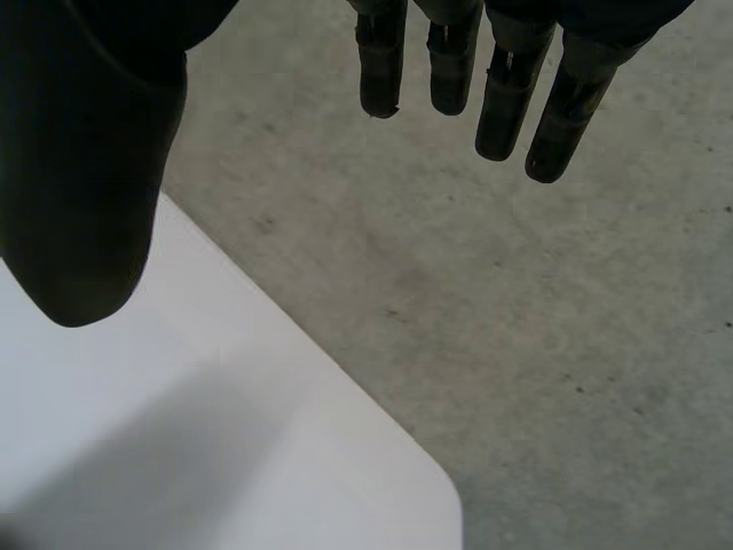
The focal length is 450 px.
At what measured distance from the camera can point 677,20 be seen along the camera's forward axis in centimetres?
45.4

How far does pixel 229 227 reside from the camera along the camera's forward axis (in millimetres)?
609

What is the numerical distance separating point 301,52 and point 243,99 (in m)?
0.094

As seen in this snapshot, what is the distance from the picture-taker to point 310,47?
0.536 metres

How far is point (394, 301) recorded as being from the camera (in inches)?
23.08

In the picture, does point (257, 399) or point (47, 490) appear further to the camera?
point (257, 399)

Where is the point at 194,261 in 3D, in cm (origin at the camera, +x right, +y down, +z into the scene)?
(-20.2, -1.1, 54.2)

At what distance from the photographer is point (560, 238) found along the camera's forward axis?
20.72 inches

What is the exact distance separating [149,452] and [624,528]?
0.610 m

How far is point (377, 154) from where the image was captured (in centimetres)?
54.8

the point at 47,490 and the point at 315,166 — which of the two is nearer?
the point at 47,490

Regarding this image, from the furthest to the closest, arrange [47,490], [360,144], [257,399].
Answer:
[360,144]
[257,399]
[47,490]

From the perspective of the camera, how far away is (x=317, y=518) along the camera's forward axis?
1.271 feet

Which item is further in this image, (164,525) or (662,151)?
(662,151)

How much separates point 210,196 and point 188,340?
24.5cm

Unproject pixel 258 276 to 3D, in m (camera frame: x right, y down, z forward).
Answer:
(-0.142, 0.007, 0.616)

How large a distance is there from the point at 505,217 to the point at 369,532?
0.368 meters

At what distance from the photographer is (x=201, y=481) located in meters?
0.333

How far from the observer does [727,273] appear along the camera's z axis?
1.630ft

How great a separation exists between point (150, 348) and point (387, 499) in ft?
0.949

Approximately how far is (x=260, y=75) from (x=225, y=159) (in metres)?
0.116

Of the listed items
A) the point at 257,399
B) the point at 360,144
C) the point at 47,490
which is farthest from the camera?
the point at 360,144

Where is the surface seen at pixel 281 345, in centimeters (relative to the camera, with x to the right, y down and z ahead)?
(-9.8, 9.0, 54.6)
